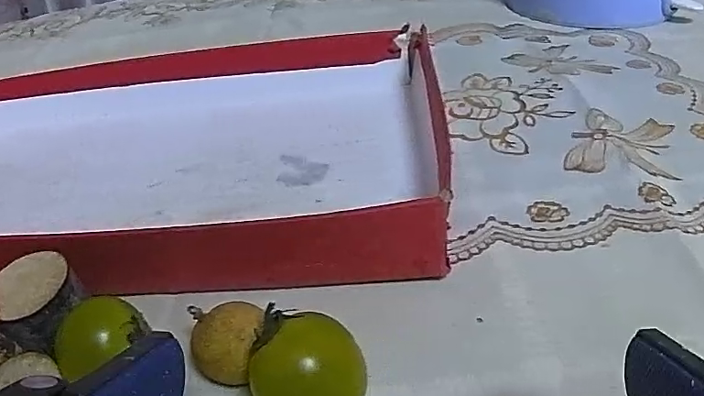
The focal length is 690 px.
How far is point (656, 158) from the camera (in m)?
0.333
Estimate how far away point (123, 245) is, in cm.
24.0
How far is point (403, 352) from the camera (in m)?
0.226
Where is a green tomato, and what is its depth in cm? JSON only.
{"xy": [308, 368], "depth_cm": 18.7}
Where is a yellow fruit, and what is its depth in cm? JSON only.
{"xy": [226, 331], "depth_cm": 20.7}
